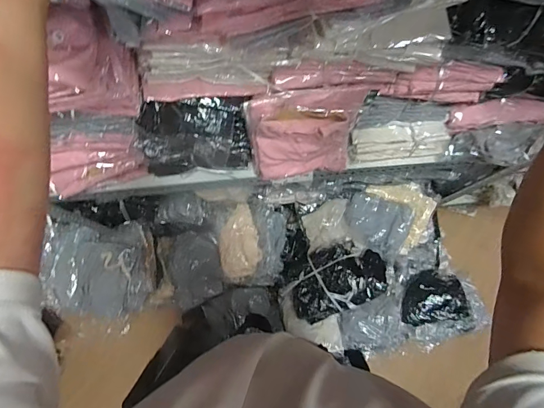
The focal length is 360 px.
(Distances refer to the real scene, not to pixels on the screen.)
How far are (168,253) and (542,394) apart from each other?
1.252 metres

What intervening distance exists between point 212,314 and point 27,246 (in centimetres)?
118.9

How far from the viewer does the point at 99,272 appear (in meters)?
1.142

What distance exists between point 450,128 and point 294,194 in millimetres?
519

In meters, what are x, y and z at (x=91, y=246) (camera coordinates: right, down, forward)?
(-0.590, 0.139, 1.187)

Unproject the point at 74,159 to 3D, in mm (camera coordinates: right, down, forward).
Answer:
(-424, -96, 781)

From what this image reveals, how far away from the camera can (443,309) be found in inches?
47.34

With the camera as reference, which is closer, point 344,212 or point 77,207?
point 77,207

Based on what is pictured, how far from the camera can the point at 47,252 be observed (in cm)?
118.3

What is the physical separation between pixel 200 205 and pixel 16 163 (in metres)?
1.047

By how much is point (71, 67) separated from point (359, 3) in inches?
14.37

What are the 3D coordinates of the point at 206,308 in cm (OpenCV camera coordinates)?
(-23.8, 37.8, 132.0)

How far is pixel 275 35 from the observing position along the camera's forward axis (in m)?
0.495

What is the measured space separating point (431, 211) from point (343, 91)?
707 mm

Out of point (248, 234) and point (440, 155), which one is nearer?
point (440, 155)

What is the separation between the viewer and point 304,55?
0.574 meters

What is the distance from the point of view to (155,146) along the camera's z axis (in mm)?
710

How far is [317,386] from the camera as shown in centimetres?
31.7

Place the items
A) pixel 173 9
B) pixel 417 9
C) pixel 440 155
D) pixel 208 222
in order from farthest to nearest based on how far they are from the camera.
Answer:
pixel 208 222 > pixel 440 155 > pixel 417 9 > pixel 173 9

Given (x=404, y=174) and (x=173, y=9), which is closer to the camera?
(x=173, y=9)

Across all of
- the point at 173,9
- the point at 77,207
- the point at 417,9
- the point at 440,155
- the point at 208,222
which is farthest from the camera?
the point at 208,222

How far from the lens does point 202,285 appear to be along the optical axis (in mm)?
1292

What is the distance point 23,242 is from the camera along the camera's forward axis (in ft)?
0.562
